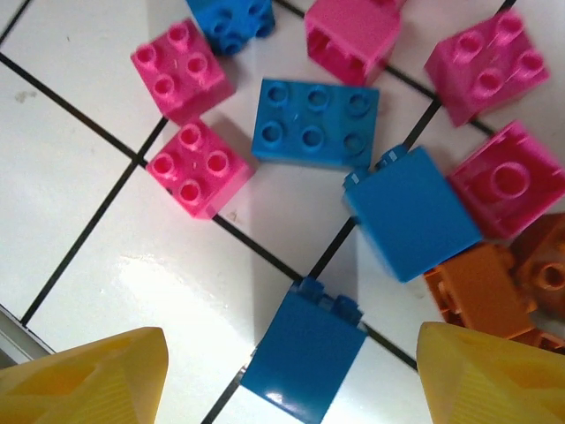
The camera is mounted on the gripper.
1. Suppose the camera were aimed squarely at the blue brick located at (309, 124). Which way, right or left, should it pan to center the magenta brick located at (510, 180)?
Right.
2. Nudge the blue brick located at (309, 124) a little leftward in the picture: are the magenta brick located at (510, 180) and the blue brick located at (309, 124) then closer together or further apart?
Further apart.
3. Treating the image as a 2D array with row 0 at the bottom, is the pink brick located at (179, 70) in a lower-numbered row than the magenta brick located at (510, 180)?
No.
